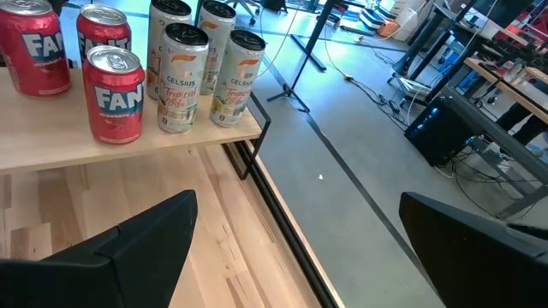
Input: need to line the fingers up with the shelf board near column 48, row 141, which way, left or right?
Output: Left, as far as I can tell.
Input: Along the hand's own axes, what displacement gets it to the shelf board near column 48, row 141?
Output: Using the gripper's own axes, the move from the fingertips to the shelf board near column 48, row 141 is 30.8 centimetres left, 5.3 centimetres down and 24.0 centimetres forward.
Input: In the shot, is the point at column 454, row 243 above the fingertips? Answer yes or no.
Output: No.
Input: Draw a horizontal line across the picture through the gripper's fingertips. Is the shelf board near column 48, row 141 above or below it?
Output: The shelf board near column 48, row 141 appears above the gripper's fingertips in the picture.
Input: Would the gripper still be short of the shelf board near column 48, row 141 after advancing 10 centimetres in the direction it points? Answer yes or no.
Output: yes
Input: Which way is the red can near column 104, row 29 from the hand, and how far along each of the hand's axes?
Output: That's 24.1 centimetres left, 8.3 centimetres up and 29.9 centimetres forward.
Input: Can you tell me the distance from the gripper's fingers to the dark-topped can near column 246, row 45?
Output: It measures 33.6 centimetres.
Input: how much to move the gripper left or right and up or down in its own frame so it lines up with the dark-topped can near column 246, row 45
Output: The alignment correction needed for the dark-topped can near column 246, row 45 in the tool frame is 5.8 centimetres left and 6.2 centimetres up.
